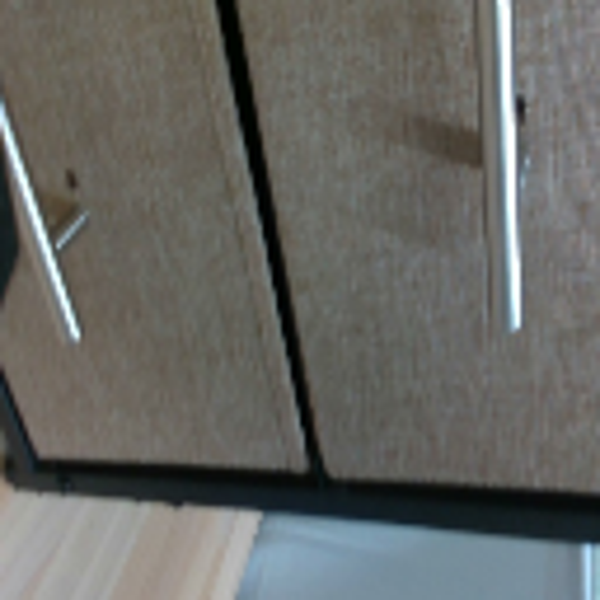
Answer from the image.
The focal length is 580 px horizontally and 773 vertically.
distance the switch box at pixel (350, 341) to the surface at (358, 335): can't see any switch box
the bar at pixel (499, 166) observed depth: 19.6 cm
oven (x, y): not found
